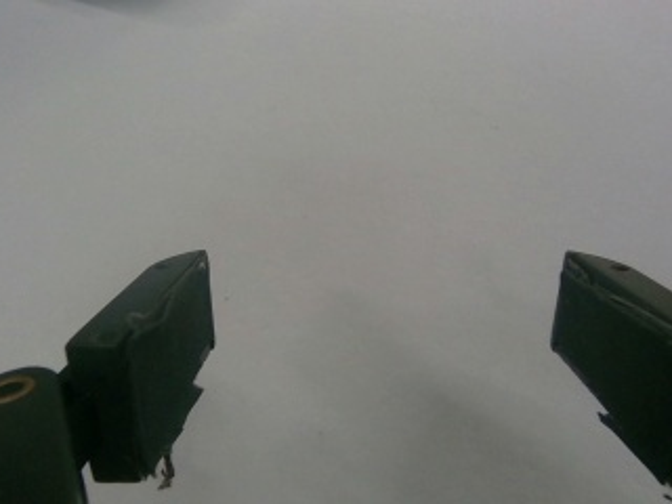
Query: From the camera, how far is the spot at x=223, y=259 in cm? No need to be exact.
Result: 15
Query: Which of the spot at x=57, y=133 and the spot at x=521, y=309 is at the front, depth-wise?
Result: spot at x=521, y=309
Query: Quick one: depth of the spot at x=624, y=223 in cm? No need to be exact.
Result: 17
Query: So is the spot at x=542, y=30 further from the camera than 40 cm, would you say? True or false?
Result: false
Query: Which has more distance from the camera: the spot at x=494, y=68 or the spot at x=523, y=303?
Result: spot at x=494, y=68
